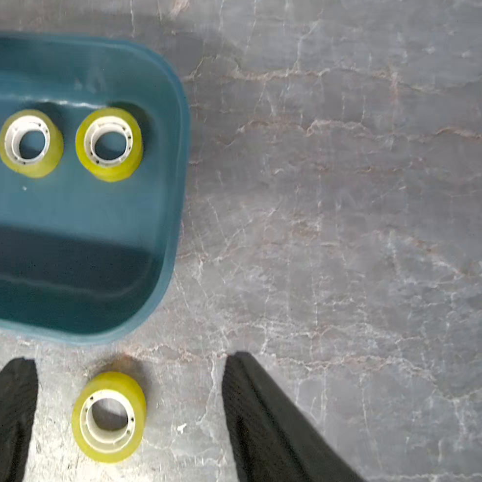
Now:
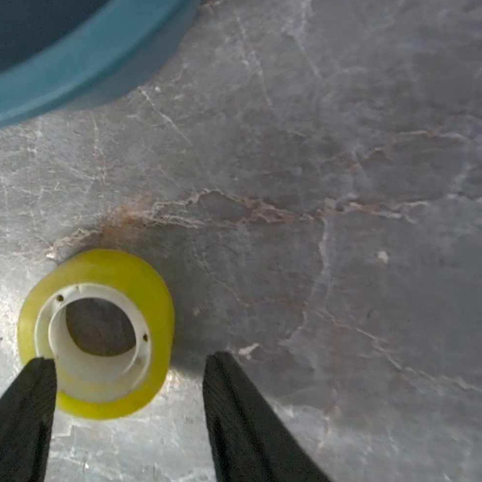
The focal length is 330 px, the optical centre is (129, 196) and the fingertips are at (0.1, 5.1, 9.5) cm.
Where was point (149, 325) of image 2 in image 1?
[134, 413]
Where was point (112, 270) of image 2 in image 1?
[118, 384]
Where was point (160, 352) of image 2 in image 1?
[138, 428]
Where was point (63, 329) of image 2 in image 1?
[92, 415]
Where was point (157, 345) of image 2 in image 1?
[137, 424]
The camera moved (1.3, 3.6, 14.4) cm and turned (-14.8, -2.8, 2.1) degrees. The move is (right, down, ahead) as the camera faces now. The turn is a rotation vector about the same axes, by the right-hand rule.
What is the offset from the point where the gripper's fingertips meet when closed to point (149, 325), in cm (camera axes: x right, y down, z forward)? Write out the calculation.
Same point in image 1: (134, 413)
Lens distortion: small, but non-square pixels can throw off triangulation
Depth by eye ≈ 9.2 cm
Right of the camera ≈ 0.6 cm
Down from the camera ≈ 3.3 cm
Offset = (right, down, depth) - fingertips = (0.6, 3.3, 9.2) - (0.1, 5.1, 9.5) = (0.5, -1.8, -0.3) cm
If I closed now, would that point be between the fingertips? maybe
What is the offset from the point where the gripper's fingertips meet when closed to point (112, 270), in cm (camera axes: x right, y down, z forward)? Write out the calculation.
Same point in image 1: (118, 384)
Lens distortion: small
With the camera's turn undone = (118, 384) rotated by (14.8, 2.8, -2.1) degrees = (139, 284)
Shift in x = 139 - 112 = 27 px
Pixels from centre = 139 - 129 = 10 px
Depth = (focal length · move right - pixels from centre · move ahead) / shift = (330 · 1.3 - 10 · 14.4) / 27 = (429 - 144) / 27 = 285 / 27 = 10.6 cm
Right of the camera ≈ -0.6 cm
Down from the camera ≈ 2.2 cm
Offset = (right, down, depth) - fingertips = (-0.6, 2.2, 10.6) - (0.1, 5.1, 9.5) = (-0.7, -2.9, 1.1) cm
If I closed now, would that point be between the fingertips? no
